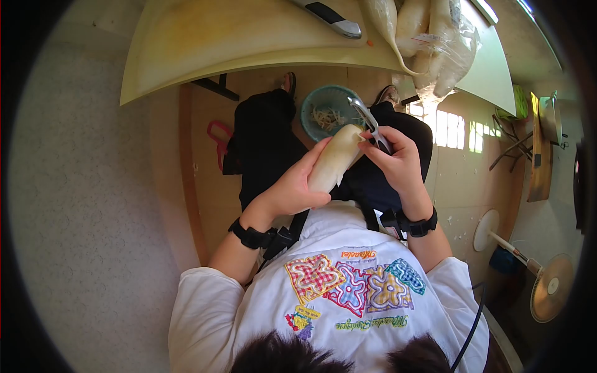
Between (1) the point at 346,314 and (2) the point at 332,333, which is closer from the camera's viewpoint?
(2) the point at 332,333

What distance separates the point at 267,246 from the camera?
34.0cm

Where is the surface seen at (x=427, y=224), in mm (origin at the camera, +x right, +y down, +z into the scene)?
(218, 63, 263)

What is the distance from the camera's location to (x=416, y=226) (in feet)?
0.903

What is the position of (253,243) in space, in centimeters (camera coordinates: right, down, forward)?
(-7.6, 9.8, 31.7)

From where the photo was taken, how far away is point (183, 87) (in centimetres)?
86.7

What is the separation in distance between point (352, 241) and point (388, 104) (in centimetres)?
81.9

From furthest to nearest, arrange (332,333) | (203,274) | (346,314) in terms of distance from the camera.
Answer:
(203,274)
(346,314)
(332,333)

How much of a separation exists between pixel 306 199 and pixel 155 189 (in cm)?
86.5

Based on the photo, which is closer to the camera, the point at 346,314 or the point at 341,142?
the point at 346,314

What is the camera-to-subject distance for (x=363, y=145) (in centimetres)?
27.3

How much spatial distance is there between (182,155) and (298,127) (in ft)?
2.288

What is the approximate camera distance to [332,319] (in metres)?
0.179

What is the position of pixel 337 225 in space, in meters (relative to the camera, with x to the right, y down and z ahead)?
(0.072, 0.070, 0.339)

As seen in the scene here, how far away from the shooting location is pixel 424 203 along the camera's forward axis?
0.851 feet

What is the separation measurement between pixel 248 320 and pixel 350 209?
0.935 feet

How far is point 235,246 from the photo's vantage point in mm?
317

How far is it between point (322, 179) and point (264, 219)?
115 mm

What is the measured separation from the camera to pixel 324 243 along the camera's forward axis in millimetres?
306

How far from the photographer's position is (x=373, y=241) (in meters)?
0.309

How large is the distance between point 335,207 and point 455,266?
27.8 cm

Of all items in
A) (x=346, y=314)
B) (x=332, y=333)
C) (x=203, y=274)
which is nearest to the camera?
(x=332, y=333)
